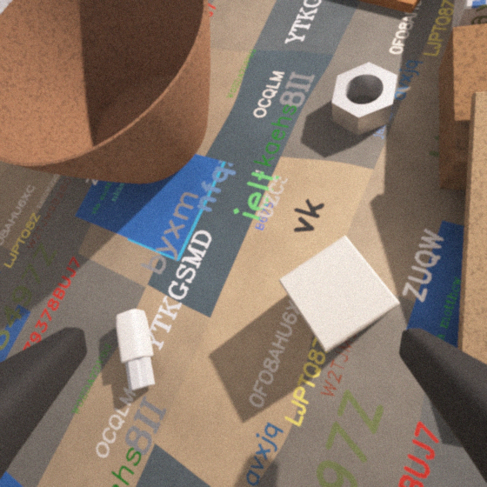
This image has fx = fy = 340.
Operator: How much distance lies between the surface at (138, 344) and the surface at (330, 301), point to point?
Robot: 107 millimetres
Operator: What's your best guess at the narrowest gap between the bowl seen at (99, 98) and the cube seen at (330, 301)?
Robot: 90 millimetres
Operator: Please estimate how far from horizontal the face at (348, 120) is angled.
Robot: 90 deg
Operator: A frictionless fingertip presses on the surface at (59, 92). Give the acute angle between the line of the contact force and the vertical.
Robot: 67 deg
